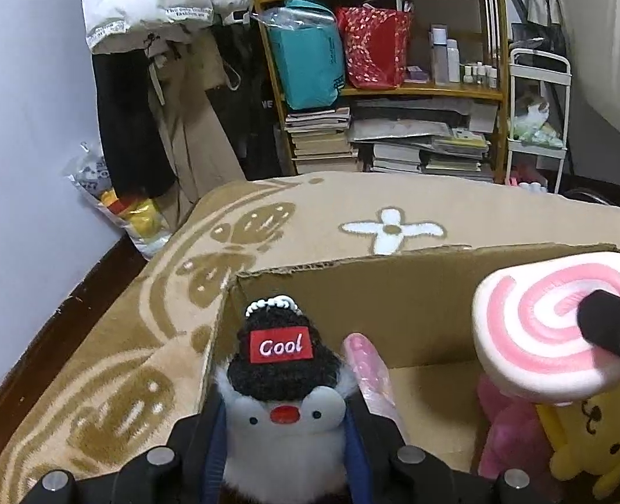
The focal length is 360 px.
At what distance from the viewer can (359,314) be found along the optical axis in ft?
0.674

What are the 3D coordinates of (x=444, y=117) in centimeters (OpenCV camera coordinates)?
(42.6, -43.4, 102.6)

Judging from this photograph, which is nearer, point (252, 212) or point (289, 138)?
point (252, 212)

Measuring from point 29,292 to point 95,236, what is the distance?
0.315 m

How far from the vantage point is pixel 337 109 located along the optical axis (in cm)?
101.2

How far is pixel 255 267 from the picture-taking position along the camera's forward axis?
0.370m

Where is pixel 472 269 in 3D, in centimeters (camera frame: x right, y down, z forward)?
(8.9, 0.7, 18.1)

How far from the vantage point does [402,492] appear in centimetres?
6.7

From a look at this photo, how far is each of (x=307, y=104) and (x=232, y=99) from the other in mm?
252

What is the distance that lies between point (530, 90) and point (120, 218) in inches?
55.54

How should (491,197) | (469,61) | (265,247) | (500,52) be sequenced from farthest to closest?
(469,61) → (500,52) → (491,197) → (265,247)

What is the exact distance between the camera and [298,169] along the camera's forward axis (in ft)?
3.745

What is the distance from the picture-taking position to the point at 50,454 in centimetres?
21.2

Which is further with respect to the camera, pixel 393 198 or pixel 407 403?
pixel 393 198

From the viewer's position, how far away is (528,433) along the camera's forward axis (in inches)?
6.04

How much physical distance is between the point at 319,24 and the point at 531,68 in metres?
0.592

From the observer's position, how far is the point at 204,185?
110.2 centimetres

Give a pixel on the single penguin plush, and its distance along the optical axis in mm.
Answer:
(283, 428), 97 mm
